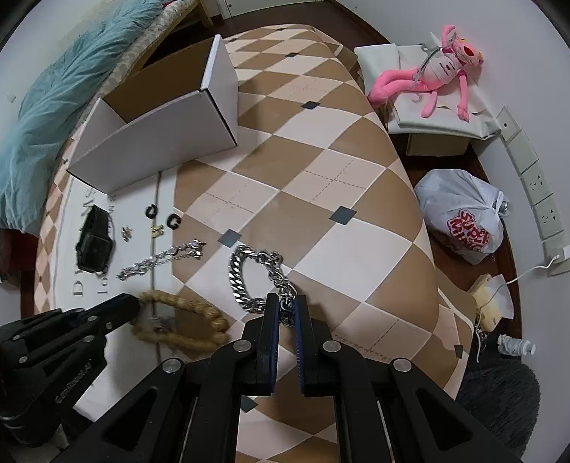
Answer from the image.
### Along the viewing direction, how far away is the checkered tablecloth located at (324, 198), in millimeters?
Roughly 163mm.

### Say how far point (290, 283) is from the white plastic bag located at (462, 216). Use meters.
It comes to 0.481m.

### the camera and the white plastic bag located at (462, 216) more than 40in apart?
No.

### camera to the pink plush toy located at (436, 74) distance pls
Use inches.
About 17.1in from the camera.

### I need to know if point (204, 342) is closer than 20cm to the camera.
Yes.

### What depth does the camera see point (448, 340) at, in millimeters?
It's roughly 121mm from the lens.

